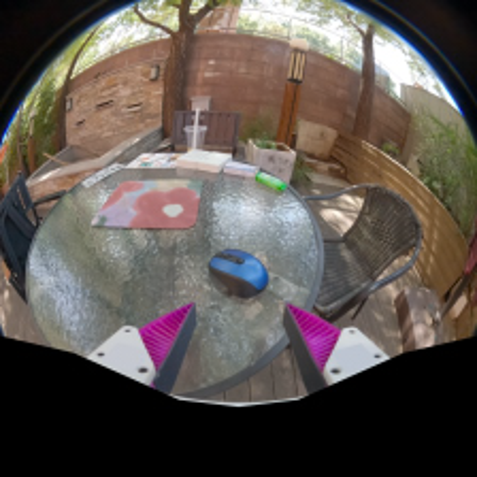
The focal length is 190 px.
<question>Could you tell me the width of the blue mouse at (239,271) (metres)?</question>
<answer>Close to 0.058 m.</answer>
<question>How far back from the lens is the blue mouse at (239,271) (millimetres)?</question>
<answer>That's 255 mm.</answer>
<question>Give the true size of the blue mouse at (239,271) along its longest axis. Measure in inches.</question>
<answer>It comes to about 3.4 in.</answer>
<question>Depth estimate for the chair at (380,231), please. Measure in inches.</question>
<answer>Estimated at 28.2 in.</answer>
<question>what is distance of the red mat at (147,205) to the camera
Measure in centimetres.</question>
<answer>About 38.9 cm from the camera.</answer>
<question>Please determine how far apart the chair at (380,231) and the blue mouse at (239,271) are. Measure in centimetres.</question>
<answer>It's about 83.5 cm.</answer>
